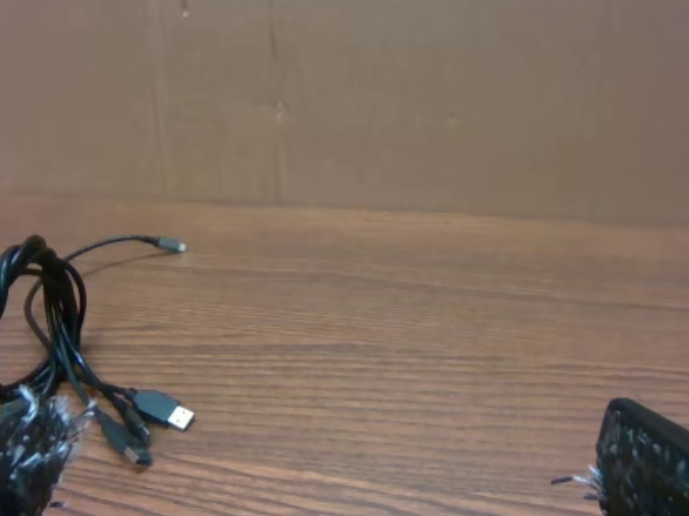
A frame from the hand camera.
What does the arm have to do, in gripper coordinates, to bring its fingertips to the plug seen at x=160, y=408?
Left by 114mm; down by 176mm; forward by 190mm.

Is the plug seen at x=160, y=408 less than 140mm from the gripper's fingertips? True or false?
False.

